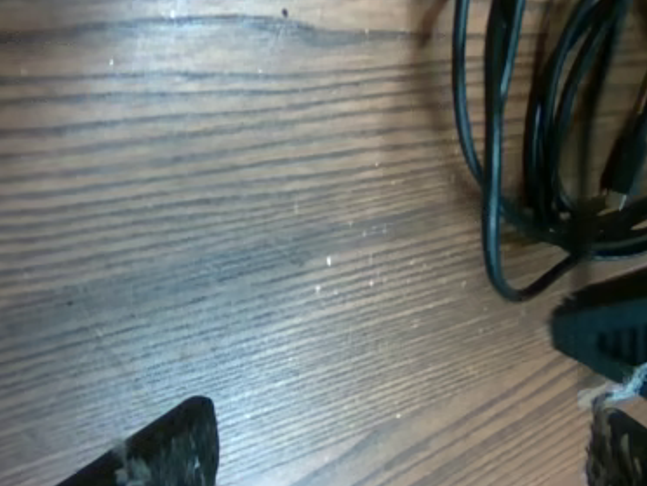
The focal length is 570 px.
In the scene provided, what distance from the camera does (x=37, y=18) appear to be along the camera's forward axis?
14.2cm

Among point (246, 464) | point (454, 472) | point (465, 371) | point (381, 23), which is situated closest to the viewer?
point (381, 23)

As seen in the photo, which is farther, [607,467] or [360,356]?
[360,356]

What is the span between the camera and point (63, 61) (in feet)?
0.483

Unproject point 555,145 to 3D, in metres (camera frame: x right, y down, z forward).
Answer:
(0.087, -0.037, 0.202)

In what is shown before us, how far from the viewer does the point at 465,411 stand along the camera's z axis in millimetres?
245

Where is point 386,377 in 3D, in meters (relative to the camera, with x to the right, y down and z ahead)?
(0.025, 0.052, 0.221)

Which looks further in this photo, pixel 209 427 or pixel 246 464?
pixel 246 464

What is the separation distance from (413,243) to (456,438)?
0.336 feet

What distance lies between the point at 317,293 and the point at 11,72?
105 mm

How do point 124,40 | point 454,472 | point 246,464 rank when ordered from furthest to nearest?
point 454,472
point 246,464
point 124,40

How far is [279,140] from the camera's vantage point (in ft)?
0.567

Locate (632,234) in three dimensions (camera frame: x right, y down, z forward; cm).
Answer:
(12.9, -0.3, 22.1)

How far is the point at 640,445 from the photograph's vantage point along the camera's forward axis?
72mm

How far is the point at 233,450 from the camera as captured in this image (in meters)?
0.207

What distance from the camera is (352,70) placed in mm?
173

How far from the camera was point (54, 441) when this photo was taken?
0.599 feet

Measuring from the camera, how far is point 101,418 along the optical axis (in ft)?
0.607

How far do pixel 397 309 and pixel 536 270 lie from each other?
0.067 meters

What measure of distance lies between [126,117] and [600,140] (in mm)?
176

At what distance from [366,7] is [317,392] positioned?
0.438 feet

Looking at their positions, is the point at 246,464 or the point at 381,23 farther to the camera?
the point at 246,464

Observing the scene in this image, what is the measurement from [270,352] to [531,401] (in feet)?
0.453
